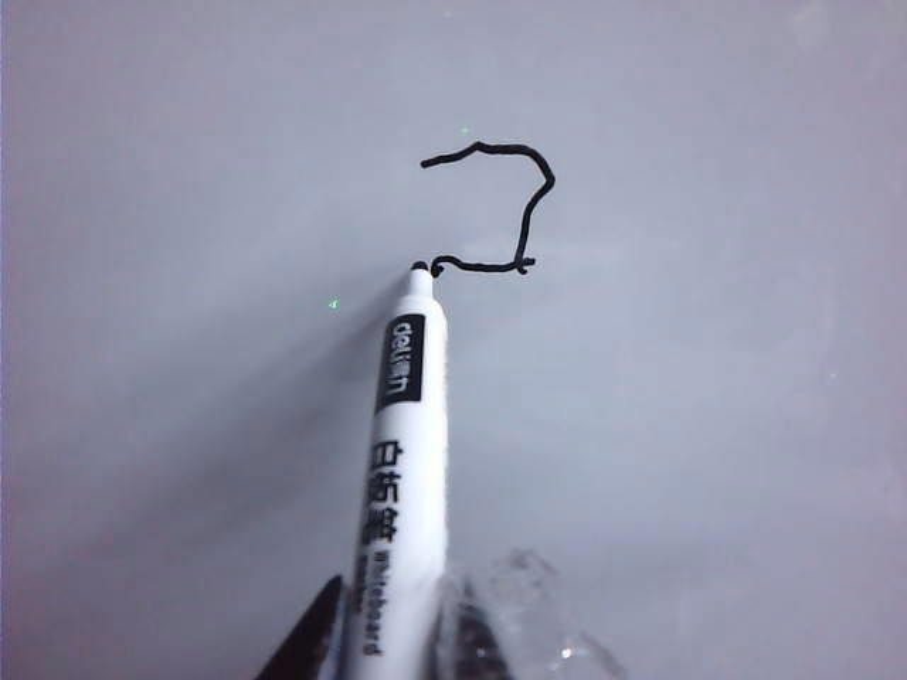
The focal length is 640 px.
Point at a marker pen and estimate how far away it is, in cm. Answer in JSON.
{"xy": [401, 541], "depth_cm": 9.5}
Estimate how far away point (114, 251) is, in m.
0.19
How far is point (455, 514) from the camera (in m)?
0.20
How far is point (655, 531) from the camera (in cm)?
18.4
